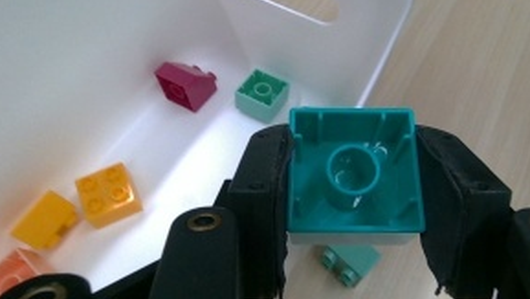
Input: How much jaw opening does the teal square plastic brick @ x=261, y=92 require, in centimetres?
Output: Approximately 3.7 centimetres.
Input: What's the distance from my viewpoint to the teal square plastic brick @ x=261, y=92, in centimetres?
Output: Approximately 32.0 centimetres.
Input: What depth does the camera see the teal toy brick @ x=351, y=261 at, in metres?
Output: Approximately 0.243 metres.
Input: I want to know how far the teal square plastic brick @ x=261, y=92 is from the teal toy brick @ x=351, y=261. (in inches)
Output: Approximately 5.9 inches.
